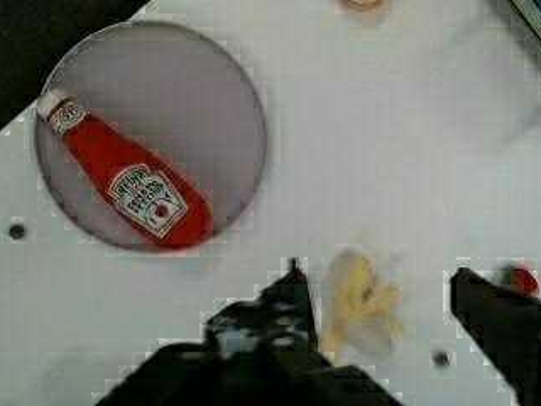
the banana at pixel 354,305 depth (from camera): 58.9 cm.
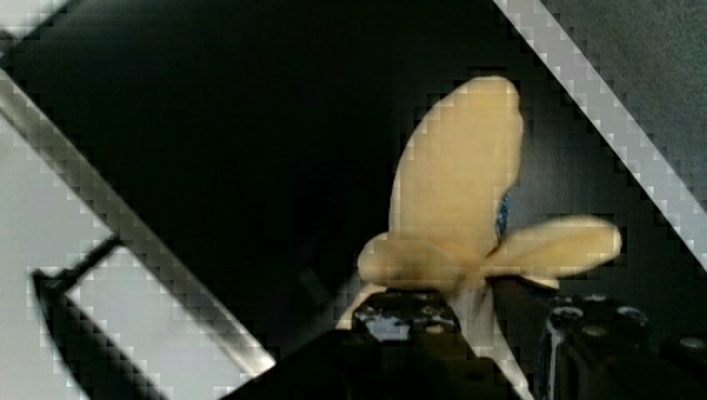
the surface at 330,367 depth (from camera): 9.8 cm.
